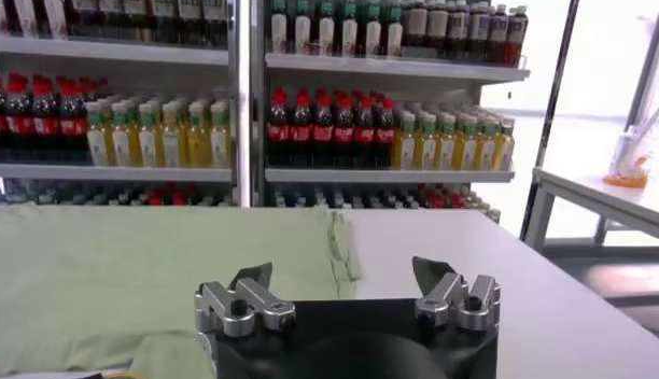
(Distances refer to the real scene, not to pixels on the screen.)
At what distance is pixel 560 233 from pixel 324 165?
1.840 meters

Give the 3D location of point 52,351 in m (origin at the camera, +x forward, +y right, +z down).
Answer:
(0.270, -0.209, 0.122)

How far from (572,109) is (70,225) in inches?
92.93

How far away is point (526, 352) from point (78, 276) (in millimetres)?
414

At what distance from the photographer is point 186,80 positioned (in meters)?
0.887

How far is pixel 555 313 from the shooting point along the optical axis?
0.330 metres

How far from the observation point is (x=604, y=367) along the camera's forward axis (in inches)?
10.83

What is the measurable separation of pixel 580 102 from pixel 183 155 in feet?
7.083

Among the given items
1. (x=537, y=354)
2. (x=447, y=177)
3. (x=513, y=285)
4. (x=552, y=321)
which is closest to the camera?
(x=537, y=354)

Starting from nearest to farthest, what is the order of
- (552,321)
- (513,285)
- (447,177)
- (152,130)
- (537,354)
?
(537,354), (552,321), (513,285), (152,130), (447,177)

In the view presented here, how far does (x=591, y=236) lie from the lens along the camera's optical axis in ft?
6.751

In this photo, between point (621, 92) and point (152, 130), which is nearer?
point (152, 130)

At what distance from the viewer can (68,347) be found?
10.76 inches

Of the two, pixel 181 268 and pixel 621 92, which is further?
pixel 621 92

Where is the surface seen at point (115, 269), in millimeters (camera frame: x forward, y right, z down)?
(362, -216, 81)

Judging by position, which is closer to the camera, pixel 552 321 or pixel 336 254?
pixel 552 321

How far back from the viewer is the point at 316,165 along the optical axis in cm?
81.9

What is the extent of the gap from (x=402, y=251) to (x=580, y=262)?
6.171 feet

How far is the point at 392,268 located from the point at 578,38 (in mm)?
2092

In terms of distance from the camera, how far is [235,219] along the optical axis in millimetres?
473

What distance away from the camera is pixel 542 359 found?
280mm

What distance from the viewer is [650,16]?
1833 millimetres

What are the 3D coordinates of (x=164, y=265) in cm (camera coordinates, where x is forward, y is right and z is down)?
(37.2, -17.2, 7.9)
